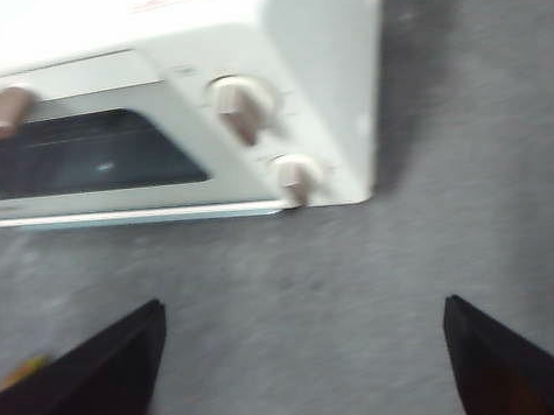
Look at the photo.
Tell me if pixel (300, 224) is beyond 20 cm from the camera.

Yes

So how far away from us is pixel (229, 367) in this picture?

About 37.5 cm

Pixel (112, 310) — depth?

About 44.0 cm

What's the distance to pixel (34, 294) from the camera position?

About 48.4 cm

